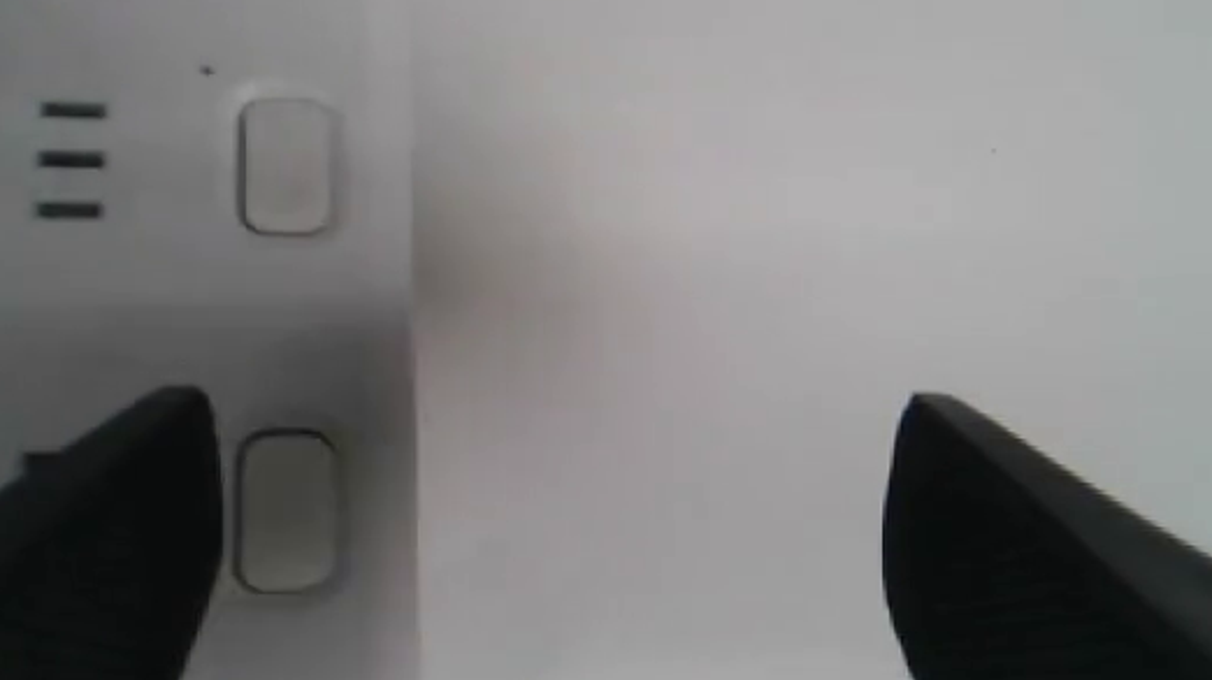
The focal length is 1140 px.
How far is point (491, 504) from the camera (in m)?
0.167
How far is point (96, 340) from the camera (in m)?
0.135
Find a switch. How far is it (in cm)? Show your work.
Position in the image: (289, 149)
Opposite edges: (289, 100), (289, 235)
Size in pixels = 235 − 100 = 135 px
Real size ≈ 1.8 cm
Depth = focal length × real size ÷ size in pixels = 1140 × 1.8 ÷ 135 = 15.2 cm
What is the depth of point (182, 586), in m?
0.096
